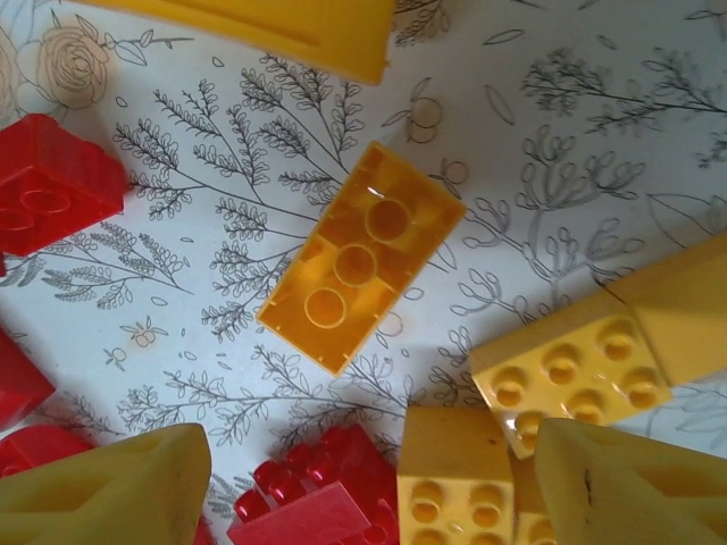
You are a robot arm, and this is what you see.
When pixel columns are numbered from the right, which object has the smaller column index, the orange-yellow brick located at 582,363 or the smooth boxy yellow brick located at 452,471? the orange-yellow brick
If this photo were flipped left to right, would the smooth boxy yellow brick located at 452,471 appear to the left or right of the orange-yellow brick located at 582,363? right
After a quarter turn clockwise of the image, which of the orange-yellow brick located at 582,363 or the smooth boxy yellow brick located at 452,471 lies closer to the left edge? the smooth boxy yellow brick
